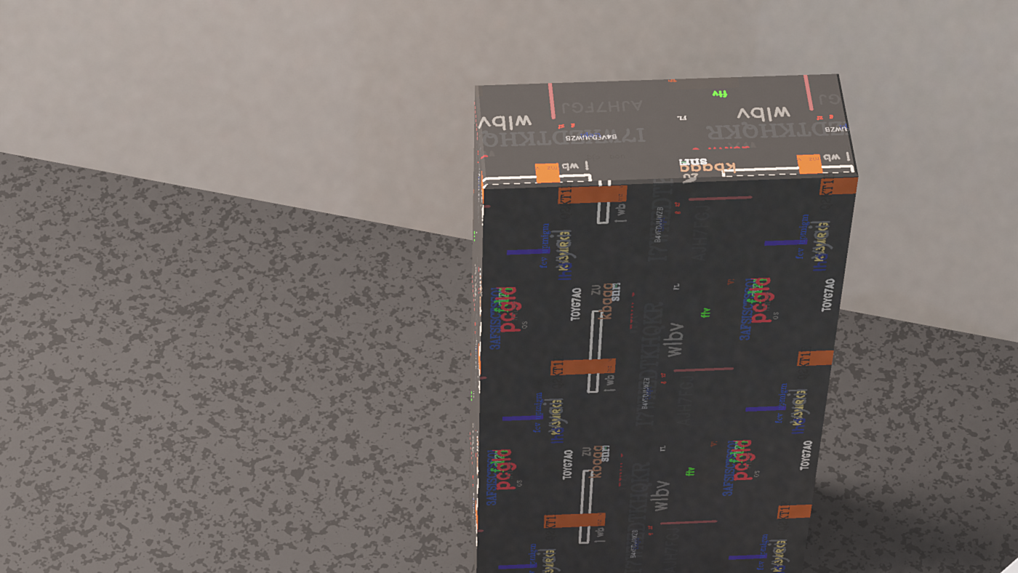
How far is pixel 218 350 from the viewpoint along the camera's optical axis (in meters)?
0.979

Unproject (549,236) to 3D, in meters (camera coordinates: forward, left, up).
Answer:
(0.812, -0.010, 0.013)

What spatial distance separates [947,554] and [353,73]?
0.747 feet

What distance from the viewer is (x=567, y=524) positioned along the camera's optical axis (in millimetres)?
900

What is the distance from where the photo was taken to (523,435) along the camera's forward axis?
2.854 feet

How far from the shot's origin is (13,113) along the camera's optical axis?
3.344 feet

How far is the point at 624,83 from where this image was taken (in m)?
0.822

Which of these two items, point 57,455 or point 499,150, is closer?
point 499,150

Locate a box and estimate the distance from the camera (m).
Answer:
(654, 320), 0.838 m

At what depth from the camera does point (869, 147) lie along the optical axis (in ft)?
3.092

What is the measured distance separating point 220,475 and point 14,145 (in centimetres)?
15.0

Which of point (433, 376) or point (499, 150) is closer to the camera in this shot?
point (499, 150)

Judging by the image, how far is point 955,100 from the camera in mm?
921

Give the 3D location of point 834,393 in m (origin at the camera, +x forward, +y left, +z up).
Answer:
(0.973, -0.098, -0.032)

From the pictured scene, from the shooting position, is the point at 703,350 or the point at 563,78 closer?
the point at 703,350

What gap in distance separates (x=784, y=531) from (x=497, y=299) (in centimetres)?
13.2

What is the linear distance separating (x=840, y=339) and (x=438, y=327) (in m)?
0.123

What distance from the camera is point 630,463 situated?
2.893 feet
